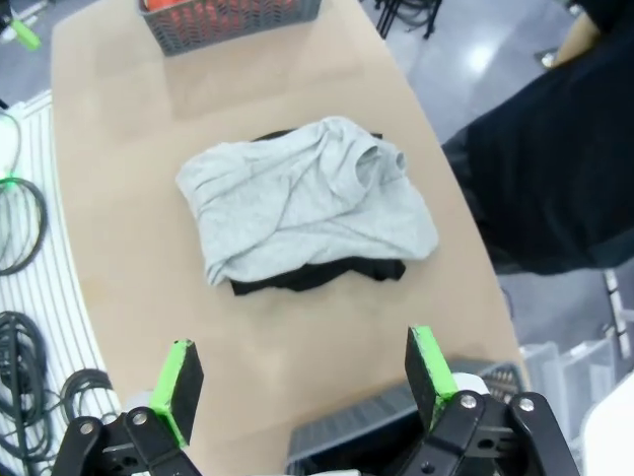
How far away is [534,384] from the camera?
4.294ft

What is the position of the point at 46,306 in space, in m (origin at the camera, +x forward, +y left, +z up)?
(0.598, 0.549, -0.134)

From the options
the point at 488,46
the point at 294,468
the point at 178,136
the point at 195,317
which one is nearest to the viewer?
the point at 294,468

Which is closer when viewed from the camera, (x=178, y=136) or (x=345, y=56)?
(x=178, y=136)

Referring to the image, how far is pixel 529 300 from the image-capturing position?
1427mm

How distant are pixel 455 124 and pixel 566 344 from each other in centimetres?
115.4

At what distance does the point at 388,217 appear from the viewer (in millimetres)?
482

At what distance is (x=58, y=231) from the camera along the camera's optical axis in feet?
2.043

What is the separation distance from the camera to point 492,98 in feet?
5.194

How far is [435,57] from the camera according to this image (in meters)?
1.593

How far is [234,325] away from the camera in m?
0.483

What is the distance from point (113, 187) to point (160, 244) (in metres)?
0.125

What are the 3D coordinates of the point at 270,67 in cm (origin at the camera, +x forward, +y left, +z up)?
(55.4, 7.6, 27.7)

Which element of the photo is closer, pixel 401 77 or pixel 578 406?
pixel 401 77

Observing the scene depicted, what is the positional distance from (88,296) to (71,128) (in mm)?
289

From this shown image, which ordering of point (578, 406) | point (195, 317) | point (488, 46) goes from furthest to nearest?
1. point (488, 46)
2. point (578, 406)
3. point (195, 317)

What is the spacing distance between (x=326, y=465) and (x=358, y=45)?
630mm

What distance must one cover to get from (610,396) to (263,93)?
84.6 cm

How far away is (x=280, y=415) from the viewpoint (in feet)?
1.530

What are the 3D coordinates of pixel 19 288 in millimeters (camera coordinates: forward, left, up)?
(598, 632, -103)

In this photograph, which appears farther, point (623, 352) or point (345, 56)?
point (623, 352)

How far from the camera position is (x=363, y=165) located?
0.489 metres

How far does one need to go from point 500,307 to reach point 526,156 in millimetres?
246
